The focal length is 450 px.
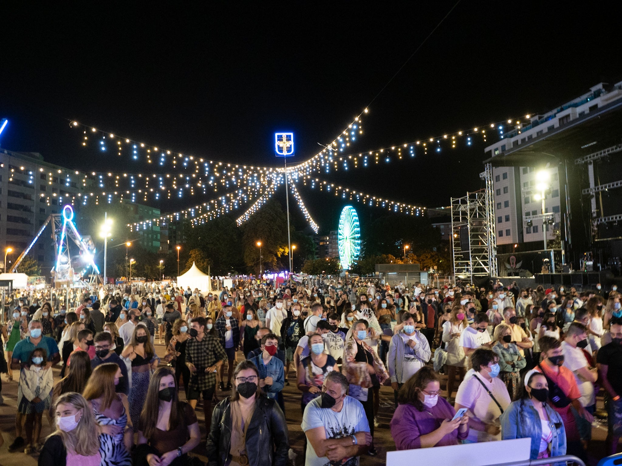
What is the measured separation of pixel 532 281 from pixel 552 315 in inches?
686

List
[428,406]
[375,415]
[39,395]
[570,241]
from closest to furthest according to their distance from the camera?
1. [428,406]
2. [39,395]
3. [375,415]
4. [570,241]

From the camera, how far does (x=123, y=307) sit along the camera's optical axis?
1304 cm

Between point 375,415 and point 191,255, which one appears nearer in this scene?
point 375,415

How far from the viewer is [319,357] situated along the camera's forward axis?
4957 millimetres

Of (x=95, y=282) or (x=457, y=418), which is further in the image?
(x=95, y=282)

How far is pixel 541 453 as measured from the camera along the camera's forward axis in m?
3.28

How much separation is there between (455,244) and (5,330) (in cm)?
5782

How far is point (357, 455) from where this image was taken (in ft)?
10.8

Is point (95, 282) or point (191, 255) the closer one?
point (95, 282)

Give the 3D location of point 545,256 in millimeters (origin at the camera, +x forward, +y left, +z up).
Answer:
(31688, -16408, -1648)

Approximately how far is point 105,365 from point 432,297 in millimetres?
10873

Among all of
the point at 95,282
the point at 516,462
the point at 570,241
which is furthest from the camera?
the point at 95,282

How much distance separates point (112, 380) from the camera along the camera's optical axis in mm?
3773

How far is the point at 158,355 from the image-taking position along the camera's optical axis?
12203 millimetres

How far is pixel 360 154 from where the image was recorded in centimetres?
2058

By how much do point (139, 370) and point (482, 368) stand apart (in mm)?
3935

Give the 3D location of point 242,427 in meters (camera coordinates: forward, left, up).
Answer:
(3.34, 0.51, -1.43)

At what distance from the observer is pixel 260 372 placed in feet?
16.3

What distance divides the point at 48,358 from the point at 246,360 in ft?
12.2

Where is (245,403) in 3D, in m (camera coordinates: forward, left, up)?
(3.40, 0.49, -1.29)

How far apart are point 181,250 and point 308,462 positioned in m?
71.7

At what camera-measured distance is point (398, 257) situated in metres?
70.8
